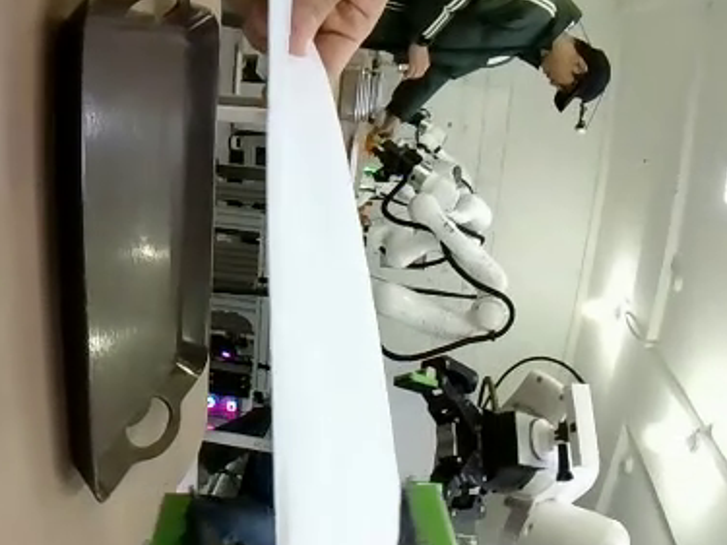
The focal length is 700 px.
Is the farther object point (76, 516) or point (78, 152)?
point (76, 516)

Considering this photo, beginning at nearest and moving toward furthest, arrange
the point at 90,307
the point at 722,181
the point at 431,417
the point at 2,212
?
1. the point at 2,212
2. the point at 90,307
3. the point at 431,417
4. the point at 722,181

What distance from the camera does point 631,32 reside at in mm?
4257

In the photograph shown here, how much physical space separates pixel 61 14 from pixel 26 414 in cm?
27.7

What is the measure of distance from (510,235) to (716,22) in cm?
228.9

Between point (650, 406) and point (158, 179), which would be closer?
point (158, 179)

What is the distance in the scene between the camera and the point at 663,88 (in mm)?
3672

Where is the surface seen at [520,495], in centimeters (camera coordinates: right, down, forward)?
(17.4, 23.6, 71.7)

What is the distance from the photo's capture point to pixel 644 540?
318.0cm

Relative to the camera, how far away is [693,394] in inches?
116.60

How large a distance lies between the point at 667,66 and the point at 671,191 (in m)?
0.730

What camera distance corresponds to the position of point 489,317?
2.249m

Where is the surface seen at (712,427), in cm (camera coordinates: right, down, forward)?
(150.9, 62.5, 269.5)

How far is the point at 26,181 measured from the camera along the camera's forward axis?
41.0 centimetres

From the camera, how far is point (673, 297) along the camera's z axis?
333.5 cm

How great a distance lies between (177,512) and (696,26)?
3.770m

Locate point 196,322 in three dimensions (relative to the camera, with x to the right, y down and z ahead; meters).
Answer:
(-0.181, 0.054, 0.742)

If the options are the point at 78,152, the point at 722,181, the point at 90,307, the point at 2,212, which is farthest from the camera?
the point at 722,181

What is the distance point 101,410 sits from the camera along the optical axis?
0.550 m

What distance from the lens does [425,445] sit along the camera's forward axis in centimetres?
61.7

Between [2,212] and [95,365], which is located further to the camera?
[95,365]

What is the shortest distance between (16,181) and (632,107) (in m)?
4.423

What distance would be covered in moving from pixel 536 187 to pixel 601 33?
3.887 ft
